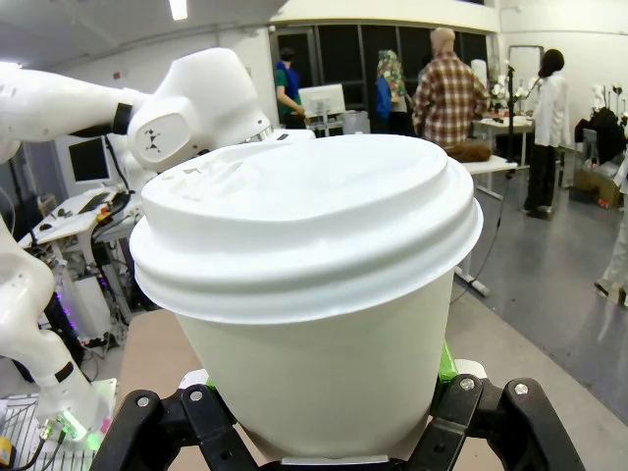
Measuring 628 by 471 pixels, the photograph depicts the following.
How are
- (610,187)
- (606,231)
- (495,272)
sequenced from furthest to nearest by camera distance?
(610,187) > (606,231) > (495,272)

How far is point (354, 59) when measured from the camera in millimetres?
5616

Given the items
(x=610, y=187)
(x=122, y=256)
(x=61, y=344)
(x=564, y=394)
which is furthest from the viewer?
(x=610, y=187)

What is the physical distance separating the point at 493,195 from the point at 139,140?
393.7 centimetres

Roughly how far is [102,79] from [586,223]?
6651mm

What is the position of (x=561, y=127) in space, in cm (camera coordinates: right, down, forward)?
(247.6, -116.7, 283.0)

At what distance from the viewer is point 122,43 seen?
430.8 centimetres

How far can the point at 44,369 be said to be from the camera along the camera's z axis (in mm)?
560

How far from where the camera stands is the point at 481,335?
1.791 metres

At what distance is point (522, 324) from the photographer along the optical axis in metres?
1.810

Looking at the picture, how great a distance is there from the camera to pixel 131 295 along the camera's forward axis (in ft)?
7.007

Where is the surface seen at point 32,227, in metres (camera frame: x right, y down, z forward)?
(-2.044, -0.121, 2.027)

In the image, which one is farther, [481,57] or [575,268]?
[481,57]

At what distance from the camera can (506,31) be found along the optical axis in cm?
522.5

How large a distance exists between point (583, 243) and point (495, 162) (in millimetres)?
1593

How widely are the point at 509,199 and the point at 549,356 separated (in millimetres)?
2495

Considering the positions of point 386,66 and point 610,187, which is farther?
point 386,66

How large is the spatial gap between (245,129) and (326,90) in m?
4.507

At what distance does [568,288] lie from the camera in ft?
6.599

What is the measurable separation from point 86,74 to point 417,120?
5046 mm

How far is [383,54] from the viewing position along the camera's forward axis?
3928mm

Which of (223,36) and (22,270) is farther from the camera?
(223,36)

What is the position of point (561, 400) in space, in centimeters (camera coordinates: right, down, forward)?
(114.7, 72.6, 125.5)
